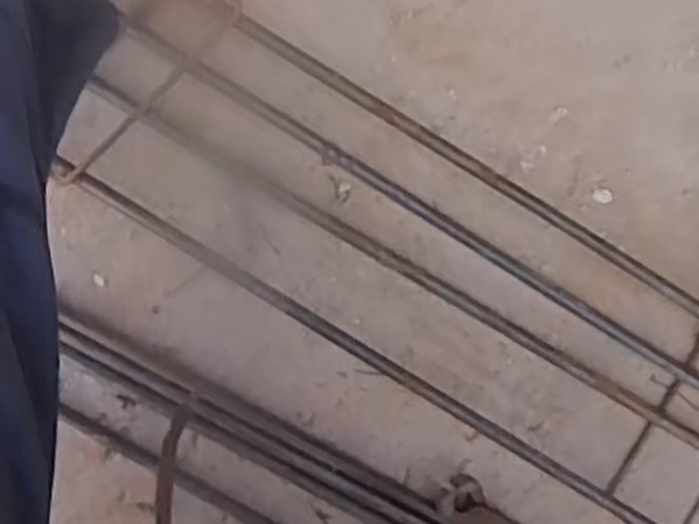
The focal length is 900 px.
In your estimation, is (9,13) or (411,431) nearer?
(9,13)

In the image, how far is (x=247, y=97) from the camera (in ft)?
1.785

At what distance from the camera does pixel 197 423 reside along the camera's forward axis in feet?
1.872

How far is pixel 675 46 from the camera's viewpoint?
0.573m

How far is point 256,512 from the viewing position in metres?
0.577

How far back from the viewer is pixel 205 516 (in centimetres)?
57.9

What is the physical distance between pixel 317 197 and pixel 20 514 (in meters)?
0.335

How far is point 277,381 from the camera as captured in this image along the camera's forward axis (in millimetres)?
570

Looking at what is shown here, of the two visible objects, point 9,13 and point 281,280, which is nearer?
point 9,13

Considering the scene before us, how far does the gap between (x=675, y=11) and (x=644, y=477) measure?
303 mm

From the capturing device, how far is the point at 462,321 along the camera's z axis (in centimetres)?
57.2

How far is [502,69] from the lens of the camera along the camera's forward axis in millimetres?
567

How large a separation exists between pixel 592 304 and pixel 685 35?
179mm

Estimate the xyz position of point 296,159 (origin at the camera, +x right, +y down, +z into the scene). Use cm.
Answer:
(-3.2, -6.3, 55.7)

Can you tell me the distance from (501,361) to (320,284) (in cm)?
12.7

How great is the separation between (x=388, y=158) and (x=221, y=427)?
0.199m

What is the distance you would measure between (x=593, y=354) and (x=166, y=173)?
0.298 metres

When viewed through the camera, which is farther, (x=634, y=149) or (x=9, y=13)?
(x=634, y=149)

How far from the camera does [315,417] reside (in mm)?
574

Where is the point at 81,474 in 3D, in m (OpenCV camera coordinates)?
(-0.168, 0.134, 0.563)

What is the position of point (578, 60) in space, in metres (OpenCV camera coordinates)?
(0.144, -0.126, 0.571)
